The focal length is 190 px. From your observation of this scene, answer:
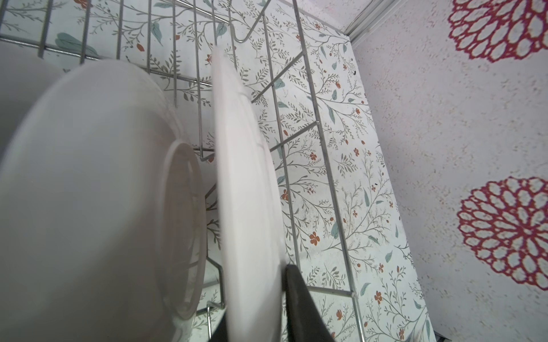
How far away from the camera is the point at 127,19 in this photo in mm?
230

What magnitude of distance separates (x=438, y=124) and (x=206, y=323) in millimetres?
537

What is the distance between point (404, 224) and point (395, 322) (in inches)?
8.51

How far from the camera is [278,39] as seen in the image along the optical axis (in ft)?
1.21

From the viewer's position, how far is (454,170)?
1.293ft

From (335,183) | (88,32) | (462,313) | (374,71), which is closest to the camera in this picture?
(88,32)

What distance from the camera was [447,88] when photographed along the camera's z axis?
402mm

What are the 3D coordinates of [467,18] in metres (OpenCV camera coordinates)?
(0.384, -0.273, 0.374)

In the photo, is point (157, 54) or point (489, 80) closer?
point (157, 54)

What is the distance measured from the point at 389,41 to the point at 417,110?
19.1 cm

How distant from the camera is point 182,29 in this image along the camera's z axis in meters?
0.27

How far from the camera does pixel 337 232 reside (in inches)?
12.47

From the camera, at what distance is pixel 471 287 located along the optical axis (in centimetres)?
37.6

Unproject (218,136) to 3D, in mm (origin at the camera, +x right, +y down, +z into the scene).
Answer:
(-15, -8, 54)

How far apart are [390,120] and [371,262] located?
1.124 ft

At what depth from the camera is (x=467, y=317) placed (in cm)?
38.1

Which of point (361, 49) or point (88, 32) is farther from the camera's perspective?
point (361, 49)
